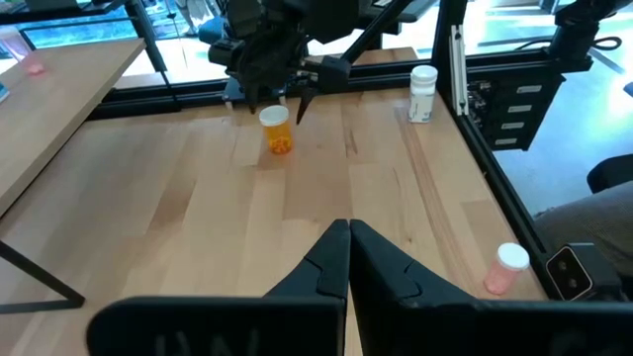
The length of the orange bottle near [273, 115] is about 2.9 inches.
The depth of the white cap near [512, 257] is 11.6 inches.
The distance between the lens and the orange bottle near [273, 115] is 19.1 inches.
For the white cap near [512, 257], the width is 1.1 inches.
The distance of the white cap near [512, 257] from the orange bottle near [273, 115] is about 14.1 inches.
